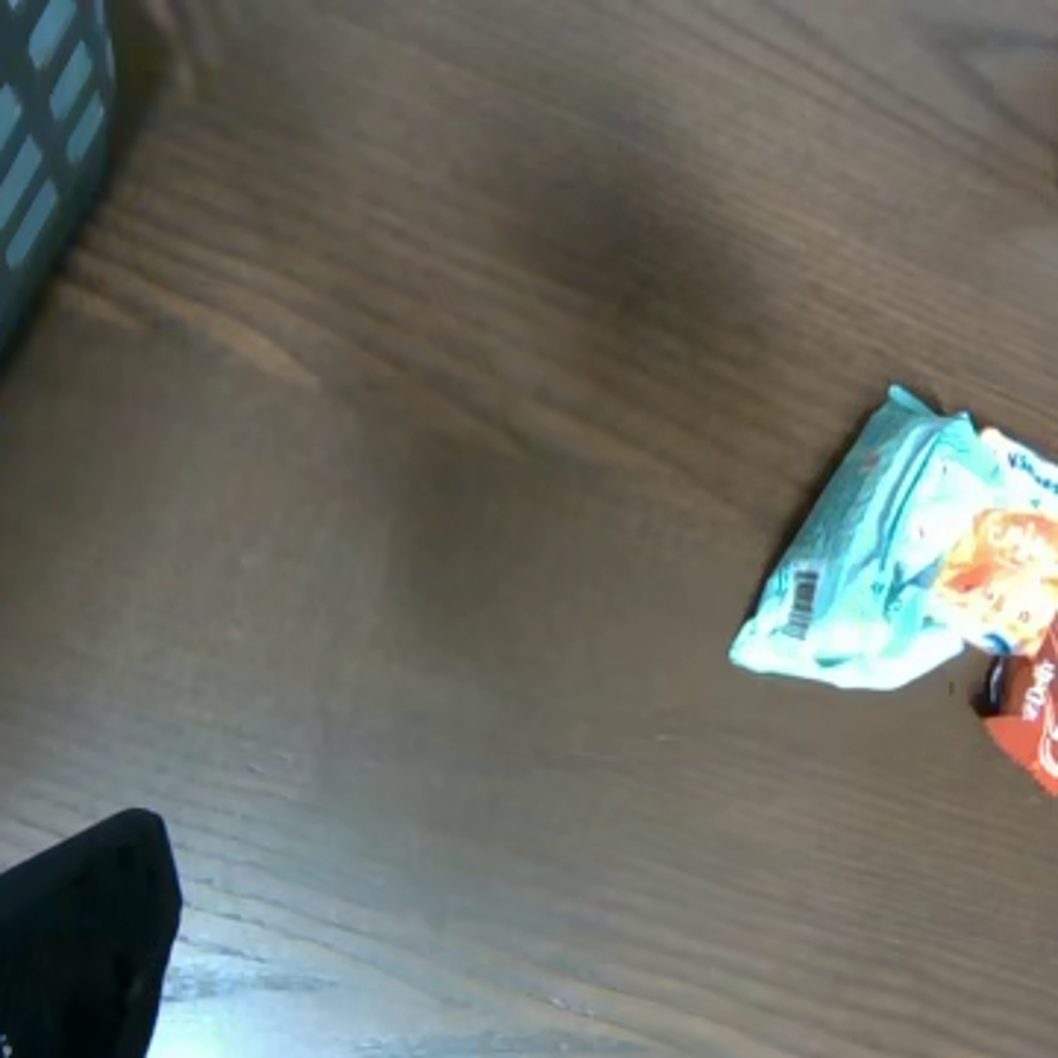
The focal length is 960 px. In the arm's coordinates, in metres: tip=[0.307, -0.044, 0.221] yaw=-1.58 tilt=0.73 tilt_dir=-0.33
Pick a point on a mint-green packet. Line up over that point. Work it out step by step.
Mint-green packet: pixel (841, 630)
Where the gripper would land: (431, 786)
Gap right in the image ≈ 0.129 m
Gap up in the image ≈ 0.051 m
Image right, in the arm's axes = (cos(yaw), sin(yaw)) = (cos(-1.58), sin(-1.58)) = (-0.009, -1.000)
Image up, in the arm's axes = (-sin(yaw), cos(yaw)) = (1.000, -0.009)
Move = gap right × image right + gap up × image up = 0.129 × (-0.009, -1.000) + 0.051 × (1.000, -0.009) = (0.050, -0.129) m
New position = tip + move = (0.307, -0.044) + (0.050, -0.129) = (0.357, -0.173) m
Distance to move = √(0.050² + (-0.129)²) = 0.138 m
Lined up to begin with (within 0.02 m)? 0.138 ≥ 0.02, so no
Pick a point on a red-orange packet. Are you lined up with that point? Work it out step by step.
Red-orange packet: pixel (1050, 689)
Where the gripper would land: (431, 786)
Gap right in the image ≈ 0.221 m
Gap up in the image ≈ 0.035 m
Image right, in the arm's axes = (cos(yaw), sin(yaw)) = (cos(-1.58), sin(-1.58)) = (-0.009, -1.000)
Image up, in the arm's axes = (-sin(yaw), cos(yaw)) = (1.000, -0.009)
Move = gap right × image right + gap up × image up = 0.221 × (-0.009, -1.000) + 0.035 × (1.000, -0.009) = (0.033, -0.221) m
New position = tip + move = (0.307, -0.044) + (0.033, -0.221) = (0.340, -0.265) m
Distance to move = √(0.033² + (-0.221)²) = 0.223 m
Lined up (within 0.02 m)? 0.223 ≥ 0.02, so no
